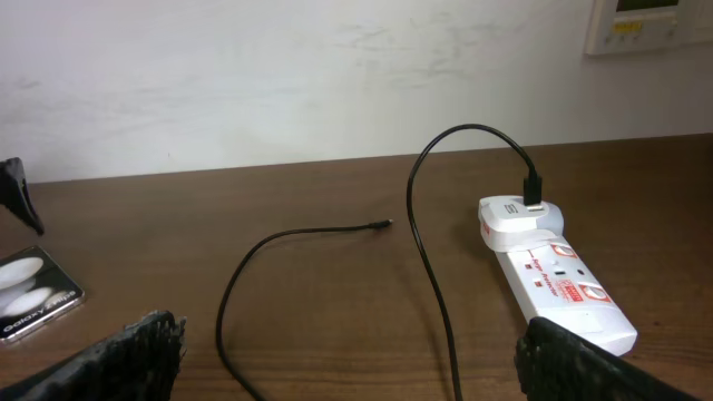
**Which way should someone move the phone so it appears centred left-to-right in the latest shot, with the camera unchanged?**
right

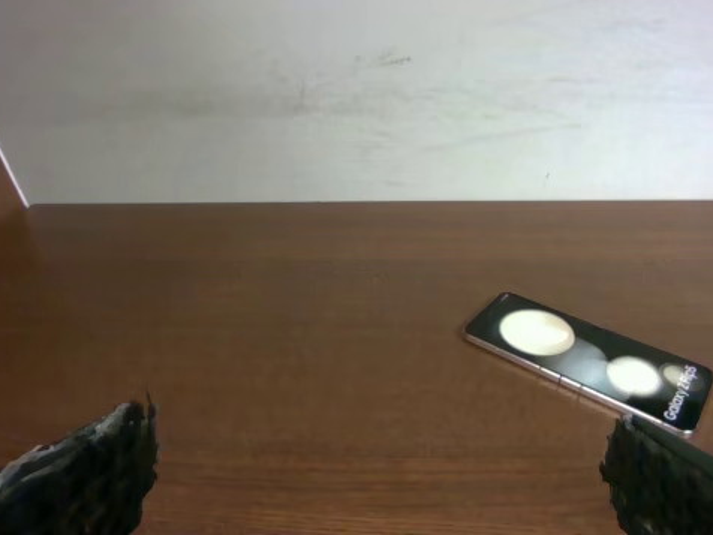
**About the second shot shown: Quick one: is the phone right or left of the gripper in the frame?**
right

